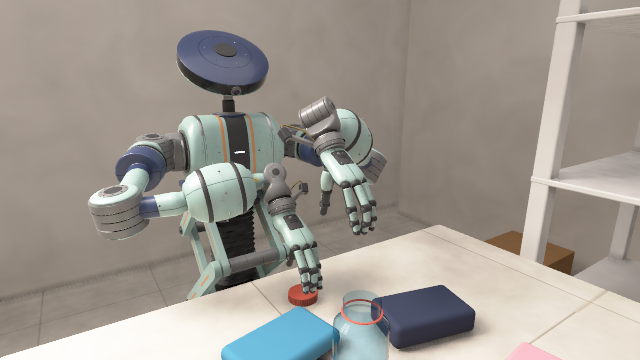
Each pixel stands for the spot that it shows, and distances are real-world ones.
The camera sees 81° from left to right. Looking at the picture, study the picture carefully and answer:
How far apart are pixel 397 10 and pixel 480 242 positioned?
2747mm

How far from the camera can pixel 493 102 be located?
104.23 inches

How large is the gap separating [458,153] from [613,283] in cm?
158.9

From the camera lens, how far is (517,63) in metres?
2.470

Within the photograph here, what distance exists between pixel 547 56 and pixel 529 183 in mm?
812

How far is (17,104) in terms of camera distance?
2.017 metres

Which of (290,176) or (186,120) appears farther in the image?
(290,176)

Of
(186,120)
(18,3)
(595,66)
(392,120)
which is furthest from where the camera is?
(392,120)

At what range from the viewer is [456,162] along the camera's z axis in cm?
297.6

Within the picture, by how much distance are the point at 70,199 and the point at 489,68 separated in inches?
112.93

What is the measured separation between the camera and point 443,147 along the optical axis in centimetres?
306.1

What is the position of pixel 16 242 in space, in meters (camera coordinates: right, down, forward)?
(-1.744, 0.359, 2.150)

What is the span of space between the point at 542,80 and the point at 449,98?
0.704 meters

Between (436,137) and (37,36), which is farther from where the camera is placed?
(436,137)

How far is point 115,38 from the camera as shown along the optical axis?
7.202 ft

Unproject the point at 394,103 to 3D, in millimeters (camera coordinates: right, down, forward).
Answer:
(702, -721, 3526)

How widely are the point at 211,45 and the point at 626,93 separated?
2.168m

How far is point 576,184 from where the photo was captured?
107.4 cm

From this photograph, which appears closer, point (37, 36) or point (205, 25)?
point (37, 36)

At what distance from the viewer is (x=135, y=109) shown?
233.5cm

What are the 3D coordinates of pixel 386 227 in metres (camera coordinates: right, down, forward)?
(0.585, 0.418, 3.290)

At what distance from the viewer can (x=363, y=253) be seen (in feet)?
3.487

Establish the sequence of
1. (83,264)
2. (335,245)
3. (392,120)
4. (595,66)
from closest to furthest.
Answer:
(595,66), (83,264), (335,245), (392,120)
